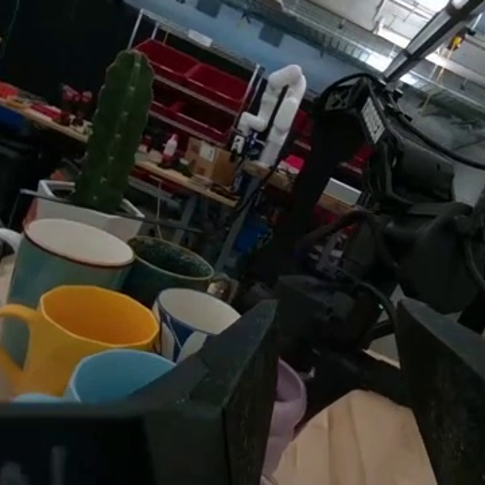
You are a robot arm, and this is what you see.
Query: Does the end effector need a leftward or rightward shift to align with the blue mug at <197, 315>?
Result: left
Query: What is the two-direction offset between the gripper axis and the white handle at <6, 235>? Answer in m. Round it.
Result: 0.28 left; 0.07 down
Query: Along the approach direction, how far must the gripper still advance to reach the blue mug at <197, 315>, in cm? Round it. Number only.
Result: 25
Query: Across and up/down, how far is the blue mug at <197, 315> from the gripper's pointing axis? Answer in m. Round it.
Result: 0.11 left; 0.13 down
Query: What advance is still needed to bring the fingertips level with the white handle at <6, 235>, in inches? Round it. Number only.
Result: 11
